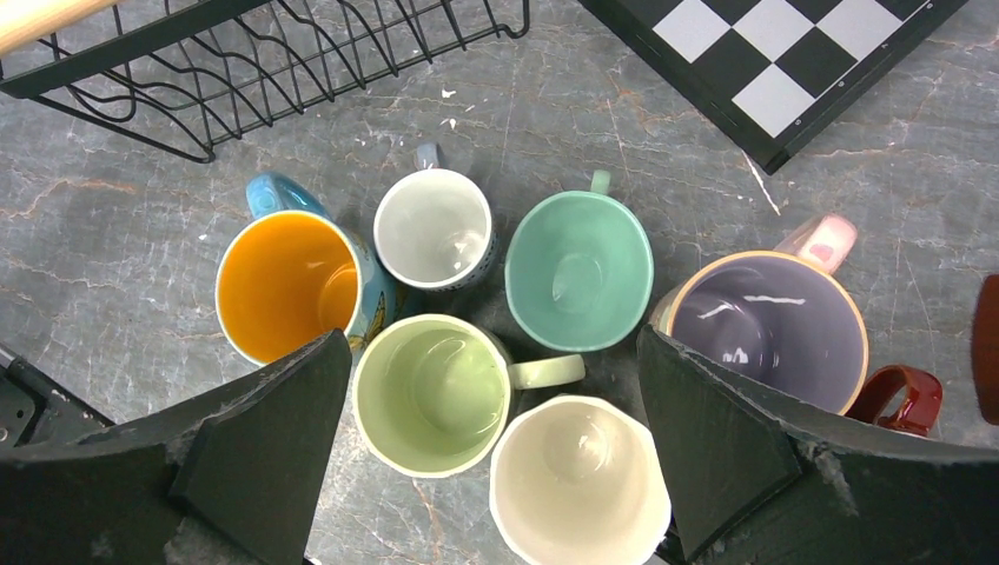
- Would a small rightward shift of the gripper, as seen by the wrist camera, take it away from or toward the white cup located at 581,509?
- Toward
- If a background remover erased everything farther away than the nearer of the white cup located at 581,509 and the green cup located at 581,270, would the white cup located at 581,509 survive?
- Yes
